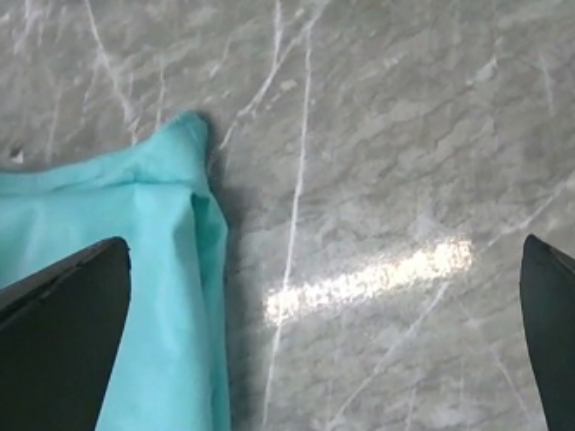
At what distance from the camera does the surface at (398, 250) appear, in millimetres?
Around 321 millimetres.
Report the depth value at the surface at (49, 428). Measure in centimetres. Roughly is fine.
Around 12 centimetres.
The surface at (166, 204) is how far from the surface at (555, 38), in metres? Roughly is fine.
Around 0.21 metres.
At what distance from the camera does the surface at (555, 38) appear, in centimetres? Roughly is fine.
Around 29 centimetres.
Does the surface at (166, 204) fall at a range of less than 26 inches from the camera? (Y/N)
Y.
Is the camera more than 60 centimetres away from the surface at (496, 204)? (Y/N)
N.
